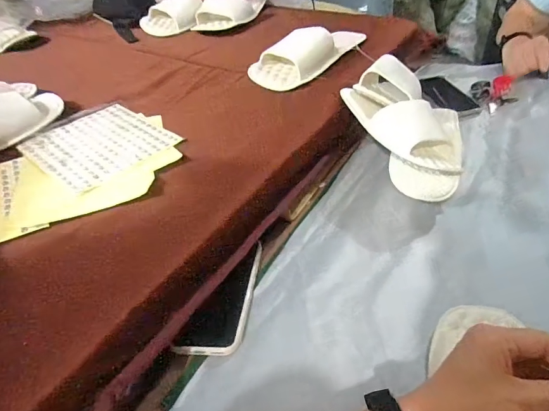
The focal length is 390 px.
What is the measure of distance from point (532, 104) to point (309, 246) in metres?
0.601

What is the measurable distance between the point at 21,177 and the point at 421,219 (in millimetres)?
522

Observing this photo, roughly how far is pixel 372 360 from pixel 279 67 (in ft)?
1.568

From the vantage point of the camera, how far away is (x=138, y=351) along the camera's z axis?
0.345 meters

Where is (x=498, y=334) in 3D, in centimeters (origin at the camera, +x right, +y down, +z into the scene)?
(17.2, 9.9, 29.2)

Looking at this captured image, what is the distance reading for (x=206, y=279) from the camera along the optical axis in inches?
16.03

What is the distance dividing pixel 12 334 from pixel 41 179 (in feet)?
0.691

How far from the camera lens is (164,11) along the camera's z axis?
903 mm

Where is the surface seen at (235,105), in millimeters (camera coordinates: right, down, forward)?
(-60, -158, 613)

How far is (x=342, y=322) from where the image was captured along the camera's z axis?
1.443ft

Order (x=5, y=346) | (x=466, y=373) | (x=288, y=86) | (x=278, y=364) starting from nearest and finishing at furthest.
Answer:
1. (x=466, y=373)
2. (x=5, y=346)
3. (x=278, y=364)
4. (x=288, y=86)

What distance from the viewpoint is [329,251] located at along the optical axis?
51.5 centimetres

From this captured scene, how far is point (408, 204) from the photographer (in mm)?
556

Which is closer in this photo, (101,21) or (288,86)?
(288,86)

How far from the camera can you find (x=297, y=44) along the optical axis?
0.635 m

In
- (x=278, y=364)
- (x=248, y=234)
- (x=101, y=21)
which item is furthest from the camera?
(x=101, y=21)

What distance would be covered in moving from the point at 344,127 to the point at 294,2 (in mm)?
649

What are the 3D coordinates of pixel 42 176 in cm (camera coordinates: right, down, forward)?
(-28.4, -3.6, 48.7)

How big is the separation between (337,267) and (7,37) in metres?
0.875

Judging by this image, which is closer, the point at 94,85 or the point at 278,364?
the point at 278,364

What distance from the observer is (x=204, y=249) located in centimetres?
40.8

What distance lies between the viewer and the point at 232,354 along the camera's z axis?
1.366ft
